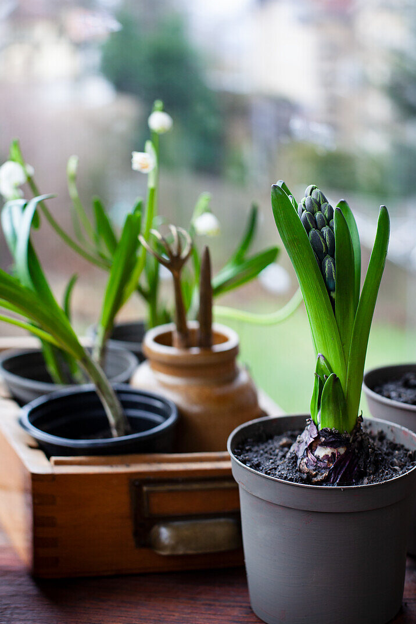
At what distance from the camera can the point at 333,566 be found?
0.47m

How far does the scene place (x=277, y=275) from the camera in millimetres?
1505

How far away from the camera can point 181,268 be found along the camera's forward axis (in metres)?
0.68

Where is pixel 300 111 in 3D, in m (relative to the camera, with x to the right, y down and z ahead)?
(0.22, -0.47, 1.47)

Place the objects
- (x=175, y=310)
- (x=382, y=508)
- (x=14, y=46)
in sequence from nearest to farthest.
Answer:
(x=382, y=508) < (x=175, y=310) < (x=14, y=46)

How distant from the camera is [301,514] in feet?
1.52

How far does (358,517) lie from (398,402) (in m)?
0.18

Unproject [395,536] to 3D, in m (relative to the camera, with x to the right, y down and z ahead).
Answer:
(0.14, 0.17, 0.48)

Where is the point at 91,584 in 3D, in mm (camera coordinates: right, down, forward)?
(-109, 254, 583)

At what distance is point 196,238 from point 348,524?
3.63 ft

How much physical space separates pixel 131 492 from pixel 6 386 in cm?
33

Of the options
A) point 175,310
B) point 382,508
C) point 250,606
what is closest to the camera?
point 382,508

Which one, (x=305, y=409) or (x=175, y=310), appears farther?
(x=305, y=409)

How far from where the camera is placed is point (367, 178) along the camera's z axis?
1.56 meters

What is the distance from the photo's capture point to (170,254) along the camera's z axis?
0.68 m

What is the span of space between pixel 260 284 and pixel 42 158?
0.57 m

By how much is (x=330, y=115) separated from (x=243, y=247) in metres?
0.78

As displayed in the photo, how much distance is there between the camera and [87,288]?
1.37 meters

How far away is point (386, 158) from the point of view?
5.15ft

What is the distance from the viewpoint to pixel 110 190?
1.37m

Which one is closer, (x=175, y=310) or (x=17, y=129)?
(x=175, y=310)

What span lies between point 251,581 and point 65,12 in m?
1.14
